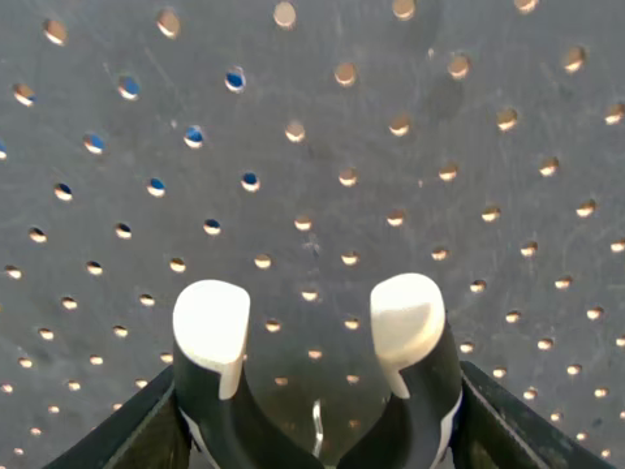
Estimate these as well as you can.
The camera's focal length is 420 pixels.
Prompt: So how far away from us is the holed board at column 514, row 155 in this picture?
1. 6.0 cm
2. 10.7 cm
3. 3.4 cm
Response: 2

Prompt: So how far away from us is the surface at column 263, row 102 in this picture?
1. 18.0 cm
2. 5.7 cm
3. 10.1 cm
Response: 3

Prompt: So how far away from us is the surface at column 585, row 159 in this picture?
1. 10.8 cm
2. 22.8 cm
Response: 1

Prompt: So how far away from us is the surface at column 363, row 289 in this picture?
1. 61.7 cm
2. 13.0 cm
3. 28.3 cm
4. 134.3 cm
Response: 2

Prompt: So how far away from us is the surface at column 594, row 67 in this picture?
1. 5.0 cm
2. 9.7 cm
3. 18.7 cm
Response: 2

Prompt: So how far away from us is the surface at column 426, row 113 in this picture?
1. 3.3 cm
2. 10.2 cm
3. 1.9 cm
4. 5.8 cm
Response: 2

